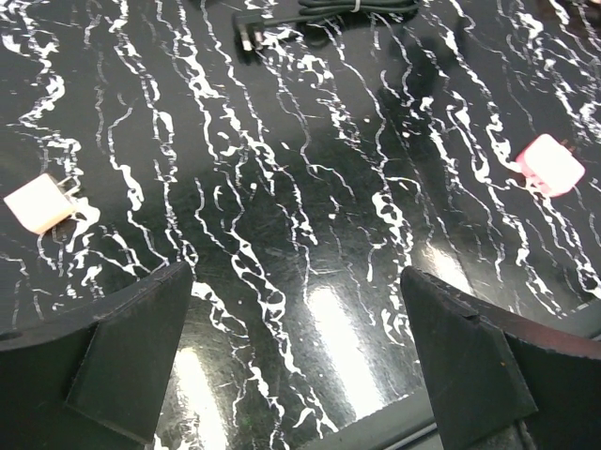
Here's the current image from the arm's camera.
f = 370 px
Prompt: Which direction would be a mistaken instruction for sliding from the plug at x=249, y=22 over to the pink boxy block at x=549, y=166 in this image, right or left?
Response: left

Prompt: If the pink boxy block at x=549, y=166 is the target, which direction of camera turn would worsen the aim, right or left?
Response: left

